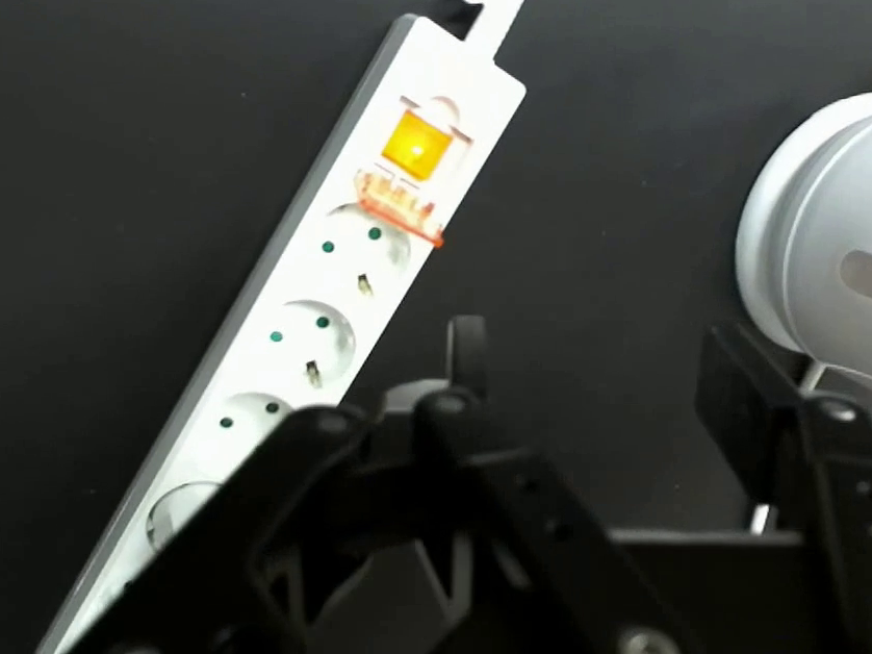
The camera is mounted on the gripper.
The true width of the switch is 2.0 centimetres.
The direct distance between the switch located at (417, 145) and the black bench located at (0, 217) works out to 15.6 centimetres.
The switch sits 27.7 centimetres from the camera.
